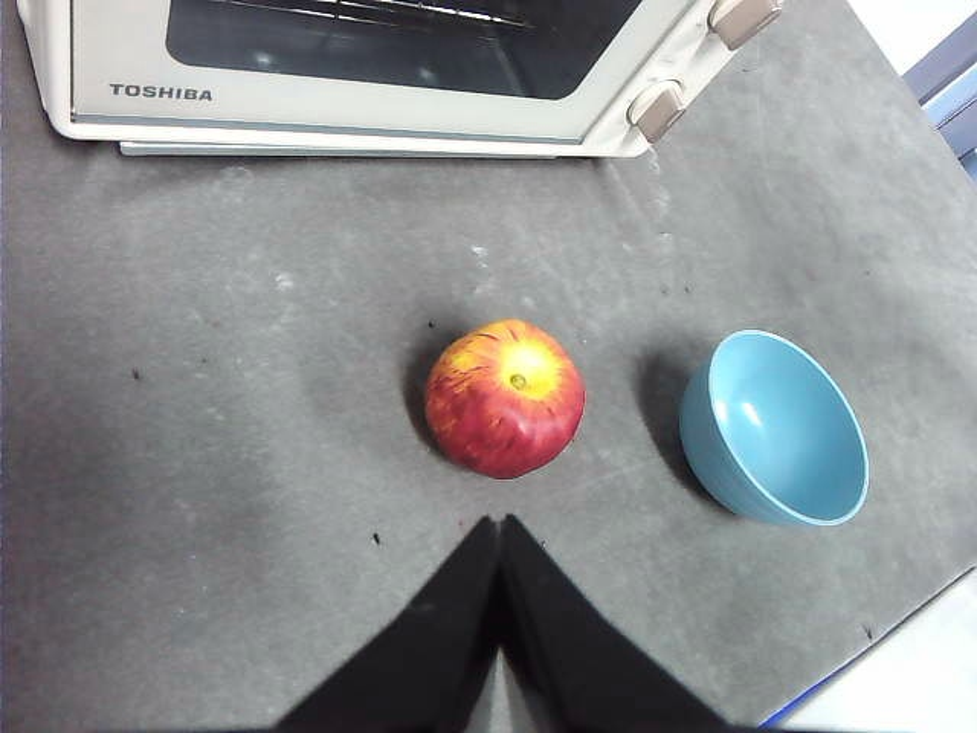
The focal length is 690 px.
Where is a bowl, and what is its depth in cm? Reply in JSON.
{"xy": [776, 429], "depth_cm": 46.3}
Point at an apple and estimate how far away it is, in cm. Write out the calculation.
Location: (506, 397)
Edge pixels: (432, 436), (574, 365)
Span in pixels = √((574 - 432)² + (436 - 365)²) = 159 px
Real span ≈ 7.6 cm
Distance from the camera = focal length · real span / span in pixels = 690 · 7.6 / 159 = 33.0 cm
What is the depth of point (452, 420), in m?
0.315
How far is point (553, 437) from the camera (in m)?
0.317
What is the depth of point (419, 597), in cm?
9.2
